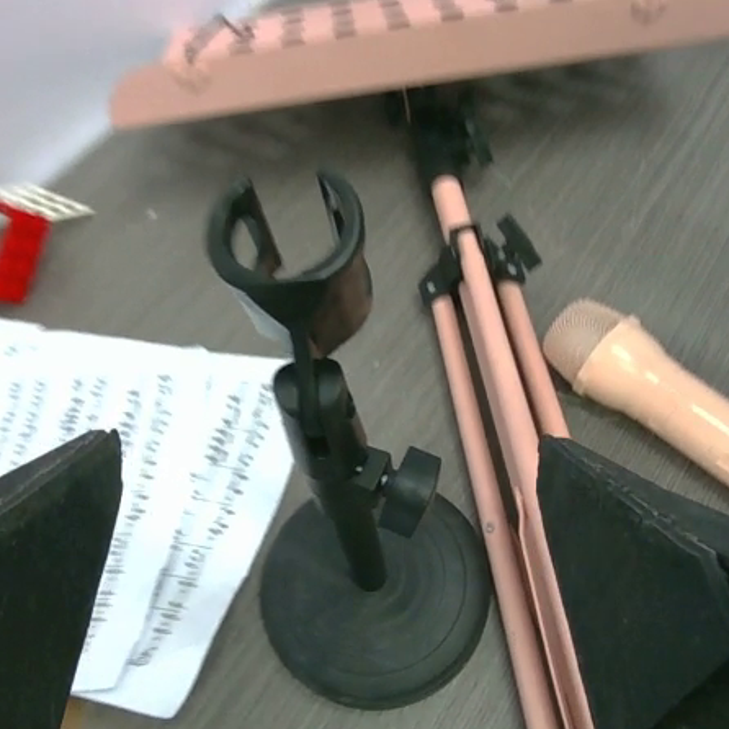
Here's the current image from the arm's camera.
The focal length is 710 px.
If a vertical line swept across the image from left to right, which would it hit last: the beige-pink microphone at (617, 366) or the small tripod at (376, 603)?
The beige-pink microphone

If a robot misplaced the small tripod at (376, 603) onto the beige-pink microphone at (617, 366)'s location, which direction in the image fixes it, right or left?
Left

